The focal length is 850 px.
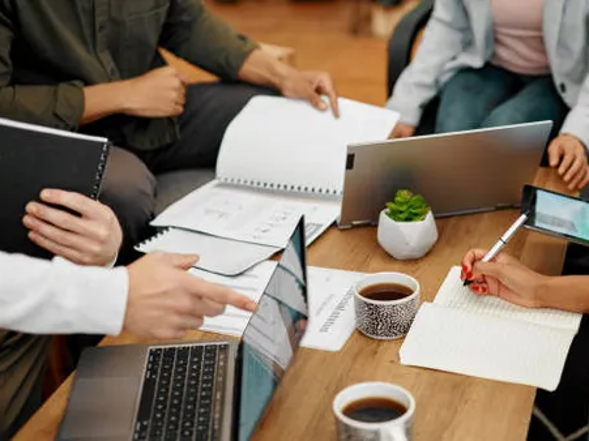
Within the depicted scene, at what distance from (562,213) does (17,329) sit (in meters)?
0.80

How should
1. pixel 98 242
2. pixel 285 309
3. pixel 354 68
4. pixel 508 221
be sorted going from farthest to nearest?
pixel 354 68 > pixel 508 221 > pixel 98 242 > pixel 285 309

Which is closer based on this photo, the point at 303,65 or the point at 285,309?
the point at 285,309

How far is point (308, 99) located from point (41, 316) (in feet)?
3.03

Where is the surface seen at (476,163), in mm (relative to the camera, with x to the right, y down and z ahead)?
(298, -93, 1386)

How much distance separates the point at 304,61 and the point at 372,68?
35cm

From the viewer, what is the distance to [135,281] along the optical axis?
39.1 inches

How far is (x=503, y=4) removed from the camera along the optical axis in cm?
185

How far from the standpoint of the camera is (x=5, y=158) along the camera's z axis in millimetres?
1136

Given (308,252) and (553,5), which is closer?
(308,252)

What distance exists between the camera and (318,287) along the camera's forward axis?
1.25 metres

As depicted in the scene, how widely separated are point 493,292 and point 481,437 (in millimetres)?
302

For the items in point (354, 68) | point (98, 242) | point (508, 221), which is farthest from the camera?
point (354, 68)

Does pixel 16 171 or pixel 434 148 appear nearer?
pixel 16 171

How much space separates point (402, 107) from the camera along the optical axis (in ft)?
6.37

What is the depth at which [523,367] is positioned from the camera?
104 cm

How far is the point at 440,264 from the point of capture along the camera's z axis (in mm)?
1304

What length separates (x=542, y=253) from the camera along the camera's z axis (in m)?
1.33

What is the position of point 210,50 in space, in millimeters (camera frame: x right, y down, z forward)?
(-196, -400, 2005)

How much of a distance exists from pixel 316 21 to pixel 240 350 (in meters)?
4.01

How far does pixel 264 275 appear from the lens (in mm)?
1296

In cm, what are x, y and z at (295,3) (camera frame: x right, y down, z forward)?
(1, -130, 510)

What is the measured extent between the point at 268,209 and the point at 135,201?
299mm
